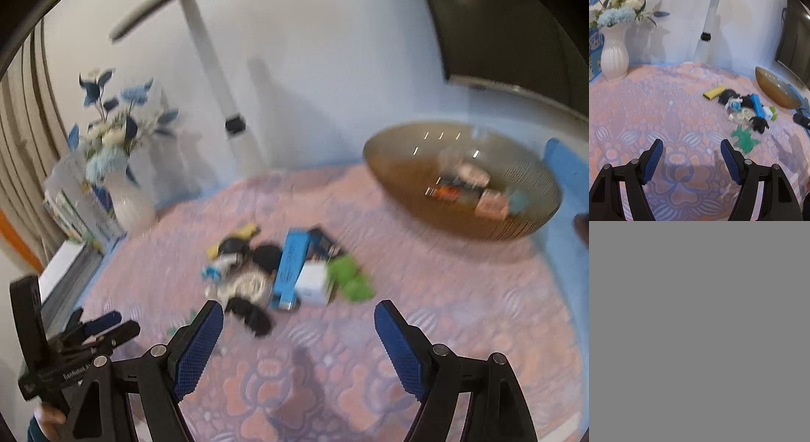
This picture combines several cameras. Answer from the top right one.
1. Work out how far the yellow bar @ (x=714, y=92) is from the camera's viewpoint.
9.9 in
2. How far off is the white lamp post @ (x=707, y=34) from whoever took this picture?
11.0 in
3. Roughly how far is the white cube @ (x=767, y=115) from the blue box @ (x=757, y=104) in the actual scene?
1.5 in
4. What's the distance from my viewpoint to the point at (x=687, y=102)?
8.5 in
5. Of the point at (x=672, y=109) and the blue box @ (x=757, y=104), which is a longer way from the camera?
The blue box @ (x=757, y=104)
